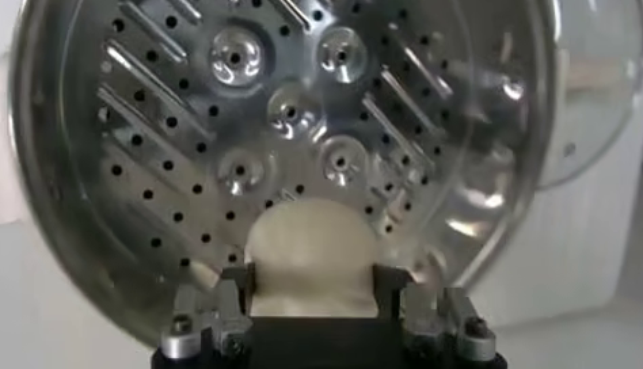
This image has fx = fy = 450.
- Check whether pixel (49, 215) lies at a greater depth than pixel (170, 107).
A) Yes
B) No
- B
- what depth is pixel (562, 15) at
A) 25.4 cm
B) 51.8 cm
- B
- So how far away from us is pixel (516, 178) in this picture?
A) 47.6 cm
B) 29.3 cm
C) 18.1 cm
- B
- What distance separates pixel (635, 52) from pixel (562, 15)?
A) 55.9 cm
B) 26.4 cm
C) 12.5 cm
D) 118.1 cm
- C
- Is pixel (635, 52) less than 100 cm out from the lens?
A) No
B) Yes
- B
